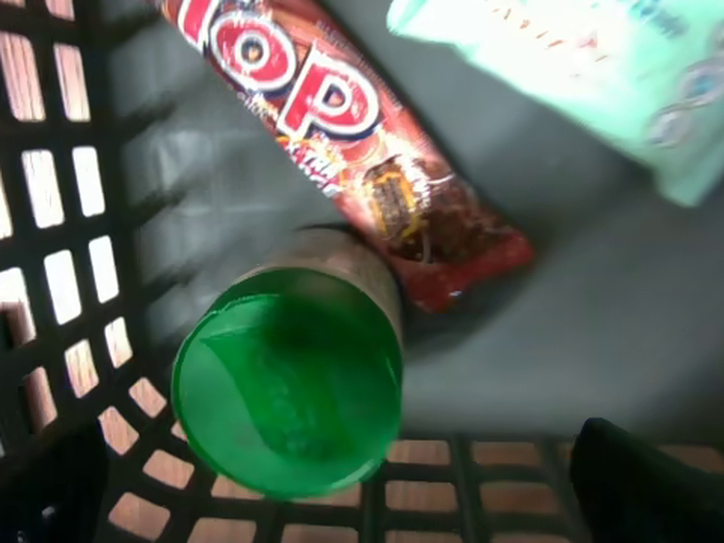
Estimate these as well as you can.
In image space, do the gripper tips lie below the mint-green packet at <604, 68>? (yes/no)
Yes.
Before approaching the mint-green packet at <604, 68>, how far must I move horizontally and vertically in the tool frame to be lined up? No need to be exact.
You'd move 9 centimeters right and 6 centimeters up.
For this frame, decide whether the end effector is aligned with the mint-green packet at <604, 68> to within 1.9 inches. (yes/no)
no
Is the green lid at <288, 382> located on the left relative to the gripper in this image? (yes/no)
yes
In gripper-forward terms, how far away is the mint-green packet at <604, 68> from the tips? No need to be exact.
11 centimeters in the pointing direction.
